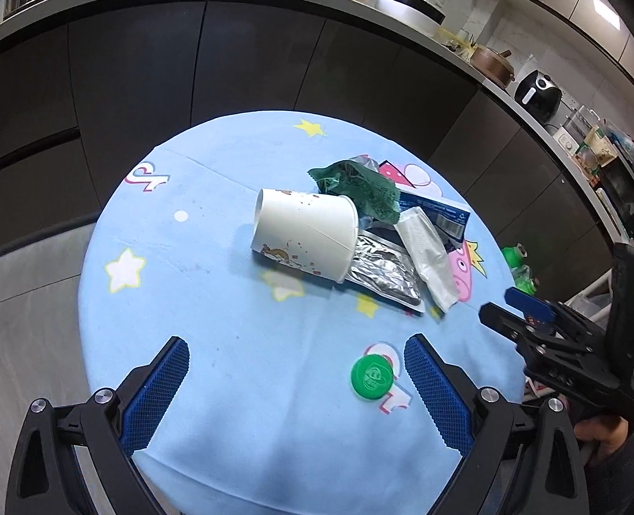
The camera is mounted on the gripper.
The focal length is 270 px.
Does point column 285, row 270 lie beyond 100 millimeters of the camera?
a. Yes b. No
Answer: a.
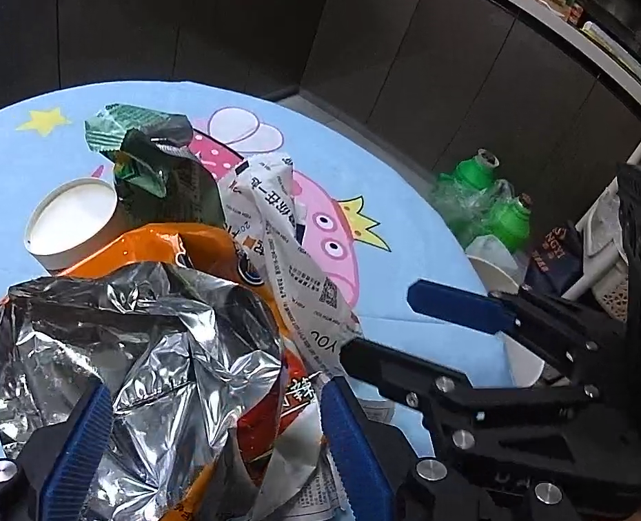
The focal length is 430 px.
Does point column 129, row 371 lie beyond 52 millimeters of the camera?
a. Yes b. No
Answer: a.
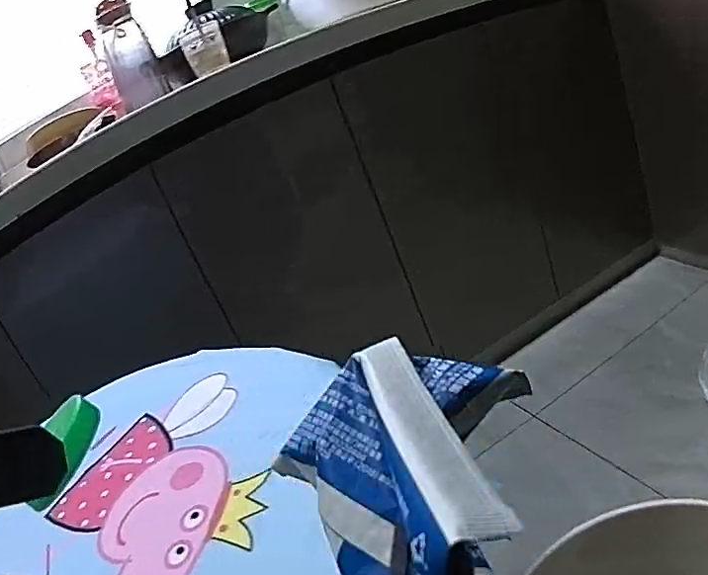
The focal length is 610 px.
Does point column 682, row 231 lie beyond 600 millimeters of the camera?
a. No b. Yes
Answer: b.
